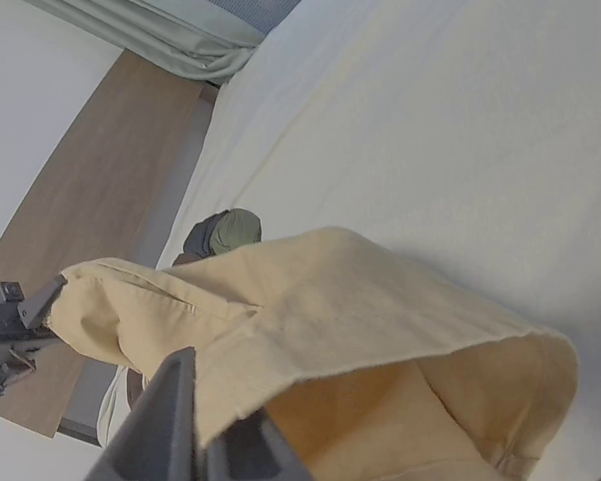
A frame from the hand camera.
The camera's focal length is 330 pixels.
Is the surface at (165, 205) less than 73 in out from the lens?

Yes.

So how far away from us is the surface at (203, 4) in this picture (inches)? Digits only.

40.7

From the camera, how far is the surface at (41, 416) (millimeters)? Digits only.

726

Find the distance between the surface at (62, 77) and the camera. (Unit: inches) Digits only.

37.4

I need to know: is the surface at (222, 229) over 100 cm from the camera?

No.

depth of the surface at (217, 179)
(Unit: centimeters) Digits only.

88.1

